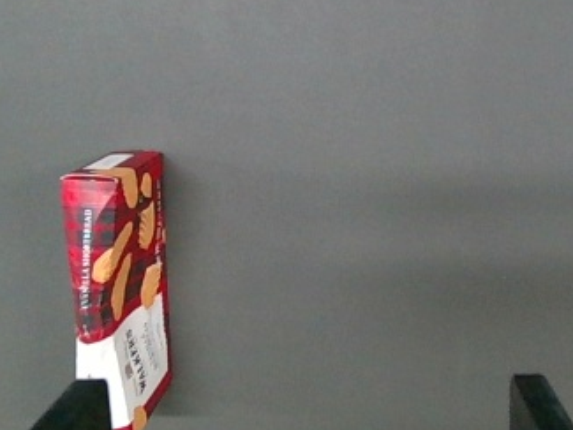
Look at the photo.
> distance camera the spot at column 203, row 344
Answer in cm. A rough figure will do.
around 59 cm
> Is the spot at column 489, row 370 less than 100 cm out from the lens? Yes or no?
yes
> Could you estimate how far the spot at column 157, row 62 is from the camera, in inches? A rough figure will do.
around 21 in
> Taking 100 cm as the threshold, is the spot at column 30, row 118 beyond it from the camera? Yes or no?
no
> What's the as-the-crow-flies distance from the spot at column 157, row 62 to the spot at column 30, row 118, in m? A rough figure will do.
around 0.11 m
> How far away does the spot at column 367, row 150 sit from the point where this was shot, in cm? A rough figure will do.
around 54 cm
